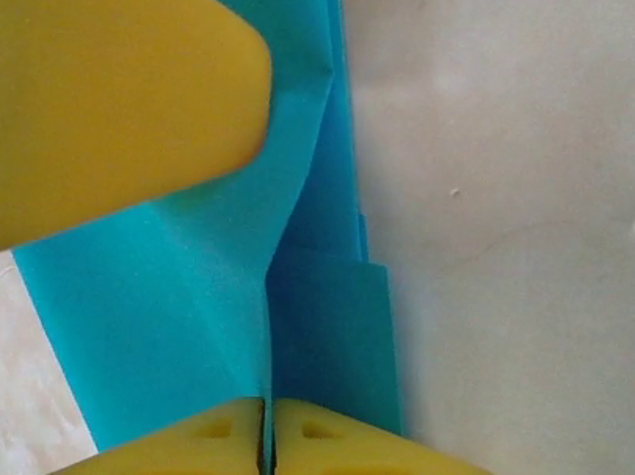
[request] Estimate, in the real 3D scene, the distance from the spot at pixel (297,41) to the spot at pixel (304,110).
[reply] 11 mm
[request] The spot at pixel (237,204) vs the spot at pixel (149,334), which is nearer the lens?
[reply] The spot at pixel (237,204)
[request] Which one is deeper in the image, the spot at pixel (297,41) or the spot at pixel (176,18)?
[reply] The spot at pixel (297,41)
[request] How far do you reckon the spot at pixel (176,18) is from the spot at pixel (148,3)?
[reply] 4 mm
